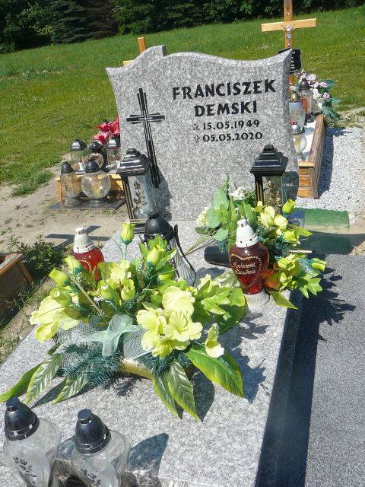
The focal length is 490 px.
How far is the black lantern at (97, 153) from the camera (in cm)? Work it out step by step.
Opposite edges: (100, 144), (100, 168)
True size ≈ 17.2 cm
Size in pixels = 168 - 144 = 24 px
Distance = focal length · true size / size in pixels = 490 · 17.2 / 24 = 351.2 cm
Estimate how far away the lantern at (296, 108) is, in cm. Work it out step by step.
Opposite edges: (292, 91), (301, 130)
True size ≈ 34.6 cm
Size in pixels = √((301 - 292)² + (130 - 91)²) = 40 px
Distance = focal length · true size / size in pixels = 490 · 34.6 / 40 = 423.9 cm
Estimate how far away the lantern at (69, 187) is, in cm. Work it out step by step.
Opposite edges: (67, 161), (71, 207)
True size ≈ 32.4 cm
Size in pixels = √((71 - 67)² + (207 - 161)²) = 46 px
Distance = focal length · true size / size in pixels = 490 · 32.4 / 46 = 345.1 cm
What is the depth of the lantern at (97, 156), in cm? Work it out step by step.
Opposite edges: (99, 143), (100, 168)
True size ≈ 17.8 cm
Size in pixels = √((100 - 99)² + (168 - 143)²) = 25 px
Distance = focal length · true size / size in pixels = 490 · 17.8 / 25 = 348.9 cm
